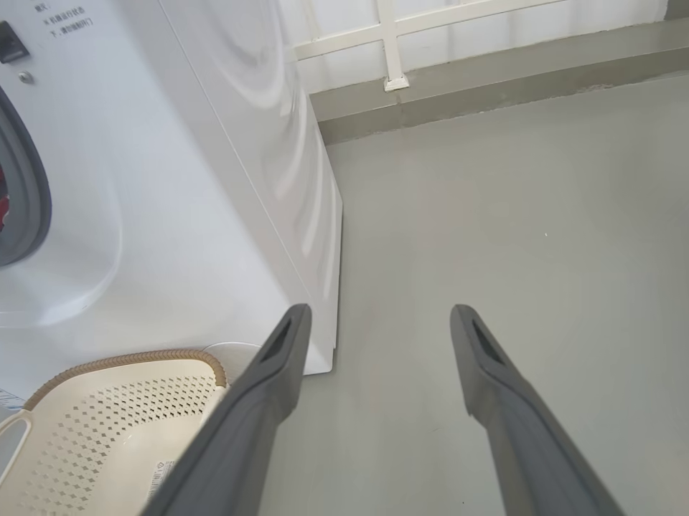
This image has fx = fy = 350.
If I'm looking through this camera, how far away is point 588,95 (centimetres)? 95.1 centimetres
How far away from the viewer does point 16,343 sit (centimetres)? 47.2 centimetres
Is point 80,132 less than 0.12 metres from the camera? No
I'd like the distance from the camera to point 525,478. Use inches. 2.2 inches
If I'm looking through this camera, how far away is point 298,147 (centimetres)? 56.1 centimetres
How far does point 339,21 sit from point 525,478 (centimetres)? 124.1 centimetres
